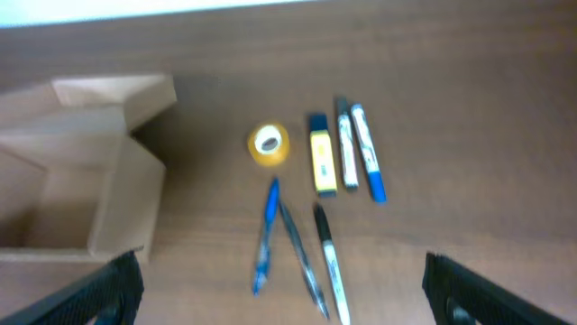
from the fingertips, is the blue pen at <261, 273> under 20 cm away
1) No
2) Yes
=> 1
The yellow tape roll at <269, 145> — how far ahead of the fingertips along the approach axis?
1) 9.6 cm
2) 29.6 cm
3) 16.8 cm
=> 2
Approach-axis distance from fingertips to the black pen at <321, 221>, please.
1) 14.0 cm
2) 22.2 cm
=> 2
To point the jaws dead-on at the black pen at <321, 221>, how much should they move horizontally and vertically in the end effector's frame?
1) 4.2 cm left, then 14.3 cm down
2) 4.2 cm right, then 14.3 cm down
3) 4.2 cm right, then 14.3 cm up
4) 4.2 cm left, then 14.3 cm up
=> 2
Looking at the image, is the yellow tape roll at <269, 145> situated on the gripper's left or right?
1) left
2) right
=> 1
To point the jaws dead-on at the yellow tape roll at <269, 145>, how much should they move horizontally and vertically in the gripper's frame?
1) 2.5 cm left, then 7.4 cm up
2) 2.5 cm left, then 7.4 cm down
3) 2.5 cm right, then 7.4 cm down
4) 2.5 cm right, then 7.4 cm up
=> 2
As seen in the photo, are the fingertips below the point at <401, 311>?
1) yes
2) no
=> 2
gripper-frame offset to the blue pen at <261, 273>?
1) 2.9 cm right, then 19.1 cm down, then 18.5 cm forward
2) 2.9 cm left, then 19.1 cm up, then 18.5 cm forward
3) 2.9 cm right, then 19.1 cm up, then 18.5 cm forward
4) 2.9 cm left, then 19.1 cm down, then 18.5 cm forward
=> 4
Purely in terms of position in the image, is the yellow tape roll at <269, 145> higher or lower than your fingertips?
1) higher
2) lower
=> 1
